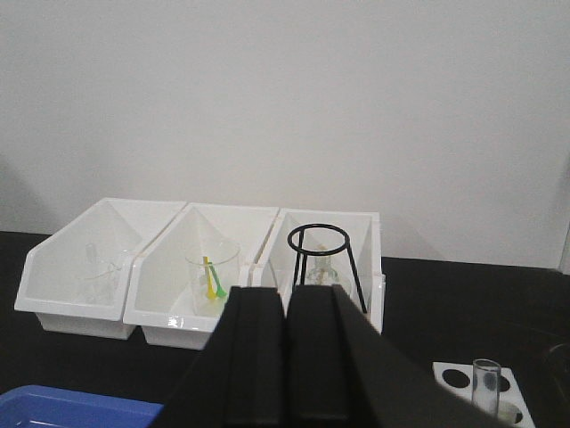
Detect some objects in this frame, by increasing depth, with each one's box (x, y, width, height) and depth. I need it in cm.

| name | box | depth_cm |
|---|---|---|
| clear beaker | [472, 358, 29, 59] | 36.3 |
| blue plastic tray | [0, 385, 162, 43] | 48.0 |
| black ring stand | [288, 223, 79, 91] | 54.6 |
| clear beaker | [185, 239, 55, 78] | 58.1 |
| clear glass bottle | [305, 256, 47, 40] | 59.5 |
| white plastic bin | [252, 209, 133, 124] | 60.9 |
| white plastic bin | [124, 203, 154, 146] | 61.2 |
| white plastic bin | [15, 198, 171, 141] | 66.3 |

